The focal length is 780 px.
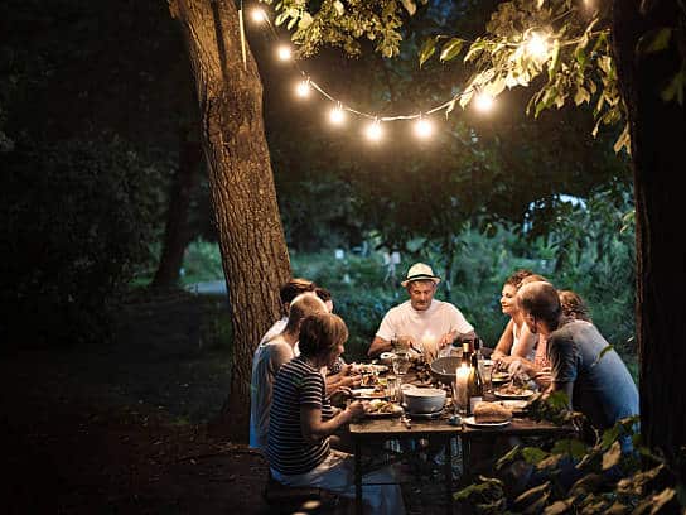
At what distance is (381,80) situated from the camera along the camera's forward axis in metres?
11.5

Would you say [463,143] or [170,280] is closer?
[463,143]

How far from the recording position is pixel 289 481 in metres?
4.28

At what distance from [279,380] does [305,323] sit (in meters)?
0.35

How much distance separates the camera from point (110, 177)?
12757 mm

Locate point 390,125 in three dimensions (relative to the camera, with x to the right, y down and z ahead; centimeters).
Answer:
(67, -188, 1117)

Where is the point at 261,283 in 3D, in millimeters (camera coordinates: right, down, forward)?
(-704, 224, 6769)

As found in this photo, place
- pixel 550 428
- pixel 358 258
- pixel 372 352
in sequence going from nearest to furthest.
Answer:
pixel 550 428 < pixel 372 352 < pixel 358 258

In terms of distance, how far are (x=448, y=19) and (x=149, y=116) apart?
307 inches

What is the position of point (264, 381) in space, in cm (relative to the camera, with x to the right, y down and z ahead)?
(-49, 77, 487)

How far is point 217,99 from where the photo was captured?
6.65m

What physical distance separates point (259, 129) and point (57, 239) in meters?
6.59

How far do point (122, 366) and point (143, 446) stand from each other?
4266 millimetres

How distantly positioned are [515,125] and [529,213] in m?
1.16

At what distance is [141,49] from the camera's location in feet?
50.1

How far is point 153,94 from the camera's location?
16294 mm

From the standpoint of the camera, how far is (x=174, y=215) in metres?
19.5

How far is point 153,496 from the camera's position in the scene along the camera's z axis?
587cm

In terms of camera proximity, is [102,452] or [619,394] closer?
[619,394]

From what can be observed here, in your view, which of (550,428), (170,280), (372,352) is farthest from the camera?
(170,280)

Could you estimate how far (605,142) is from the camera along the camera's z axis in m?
9.64

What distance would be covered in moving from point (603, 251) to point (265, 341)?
9377 millimetres

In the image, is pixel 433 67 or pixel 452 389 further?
pixel 433 67
